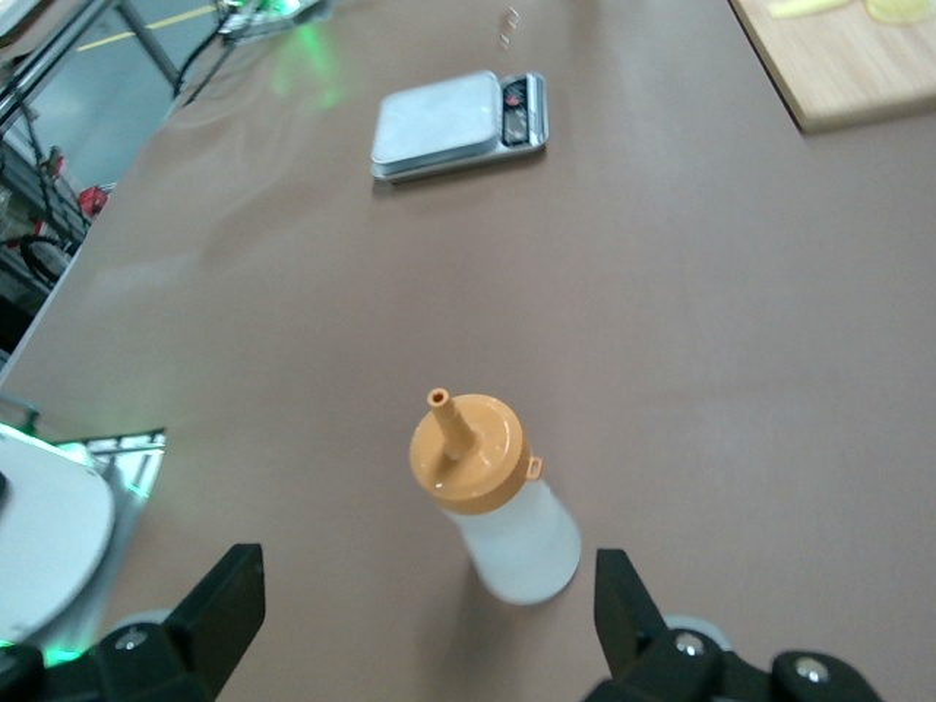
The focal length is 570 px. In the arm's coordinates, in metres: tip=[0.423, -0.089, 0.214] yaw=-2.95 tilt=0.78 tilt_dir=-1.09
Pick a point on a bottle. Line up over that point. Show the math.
Bottle: pixel (492, 505)
Spot straight below the gripper: (554, 659)
Offset right in the picture ≈ -0.001 m
Offset up in the picture ≈ 0.043 m
Picture right, in the arm's axes = (cos(yaw), sin(yaw)) = (cos(-2.95), sin(-2.95)) = (-0.982, -0.190)
Picture up, in the arm's axes = (-sin(yaw), cos(yaw)) = (0.190, -0.982)
Move = offset right · picture right + offset up · picture up = -0.001 · (-0.982, -0.190) + 0.043 · (0.190, -0.982) = (0.009, -0.042) m
Target = tip + move = (0.423, -0.089) + (0.009, -0.042) = (0.432, -0.131) m
Distance to move = √(0.009² + (-0.042)²) = 0.043 m
Lined up before moving (within 0.02 m)? 0.043 ≥ 0.02, so no
